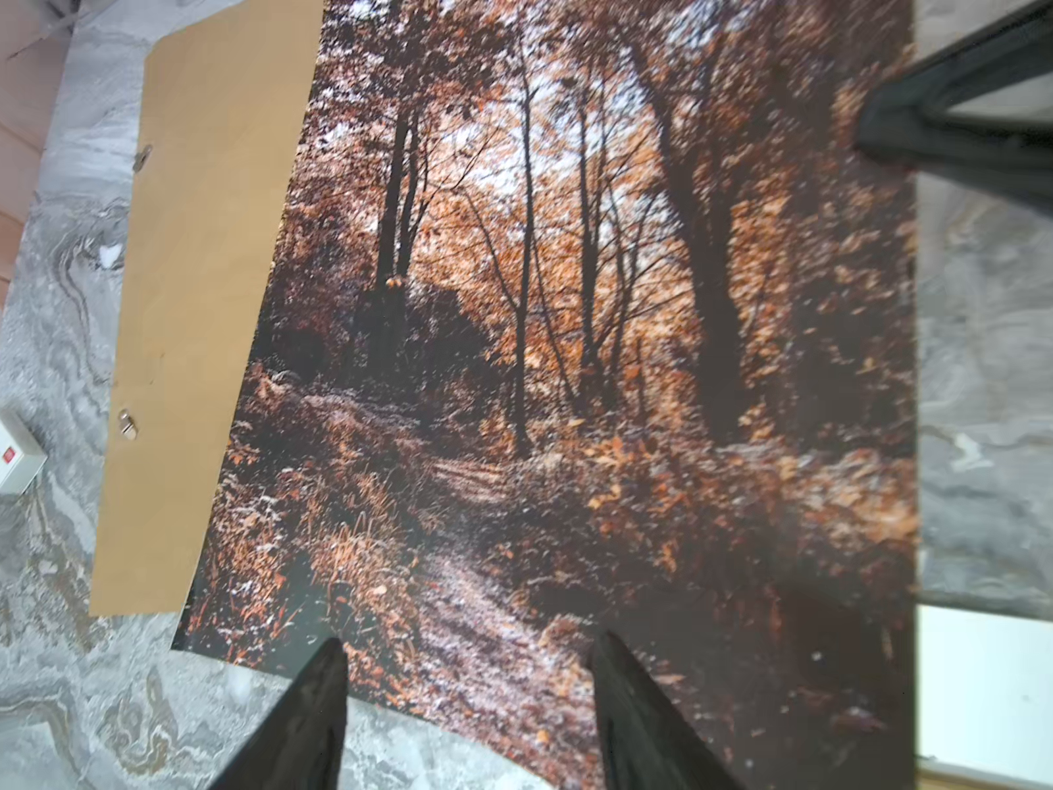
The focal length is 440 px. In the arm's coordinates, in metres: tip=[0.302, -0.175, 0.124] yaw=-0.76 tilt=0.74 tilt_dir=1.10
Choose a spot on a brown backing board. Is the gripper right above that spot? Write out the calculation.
Brown backing board: pixel (228, 72)
Where the gripper would land: (522, 594)
Offset right in the picture: about -0.211 m
Offset up in the picture: about 0.332 m
Picture right, in the arm's axes = (cos(yaw), sin(yaw)) = (cos(-0.76), sin(-0.76)) = (0.725, -0.689)
Picture up, in the arm's axes = (-sin(yaw), cos(yaw)) = (0.689, 0.725)
Move = offset right * picture right + offset up * picture up = -0.211 * (0.725, -0.689) + 0.332 * (0.689, 0.725) = (0.076, 0.386) m
New position = tip + move = (0.302, -0.175) + (0.076, 0.386) = (0.378, 0.211) m
Distance to move = sqrt(0.076^2 + 0.386^2) = 0.393 m
Lined up (within 0.02 m)? 0.393 >= 0.02, so no
